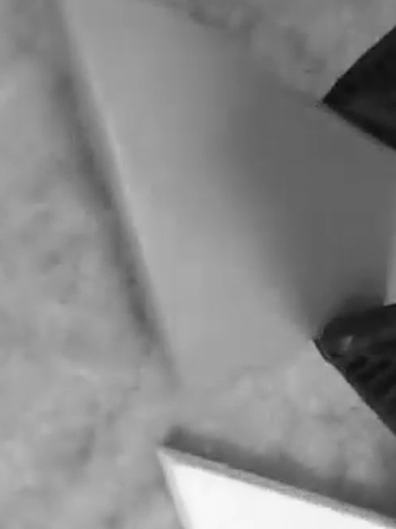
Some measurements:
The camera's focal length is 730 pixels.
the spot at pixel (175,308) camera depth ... 4.2 inches.
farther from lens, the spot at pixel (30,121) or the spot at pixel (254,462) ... The spot at pixel (254,462).
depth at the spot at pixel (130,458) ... 4.9 inches.
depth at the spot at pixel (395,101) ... 4.2 inches.
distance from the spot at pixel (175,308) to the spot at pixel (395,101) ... 1.7 inches.
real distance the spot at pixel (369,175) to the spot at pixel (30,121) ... 2.1 inches.
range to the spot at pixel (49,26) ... 4.3 inches.
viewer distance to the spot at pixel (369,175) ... 4.5 inches.
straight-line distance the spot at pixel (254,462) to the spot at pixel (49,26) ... 3.2 inches.
